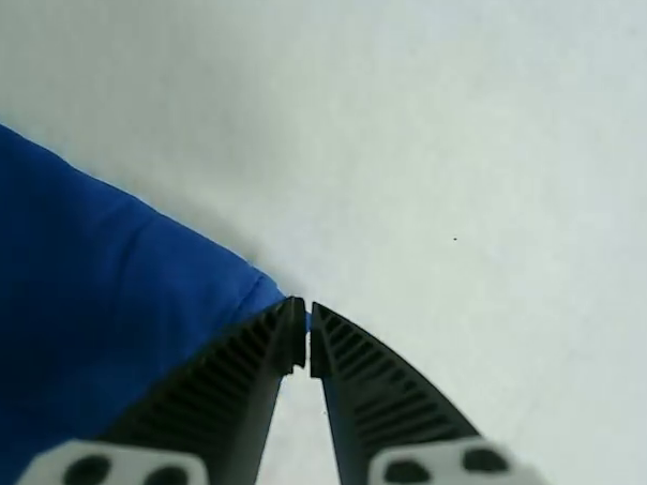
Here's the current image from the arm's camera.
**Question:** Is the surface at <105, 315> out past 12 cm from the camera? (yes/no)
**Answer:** Yes.

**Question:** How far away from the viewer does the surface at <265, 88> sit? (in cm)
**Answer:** 17.0 cm.

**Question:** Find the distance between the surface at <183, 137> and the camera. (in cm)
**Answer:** 16.8 cm.

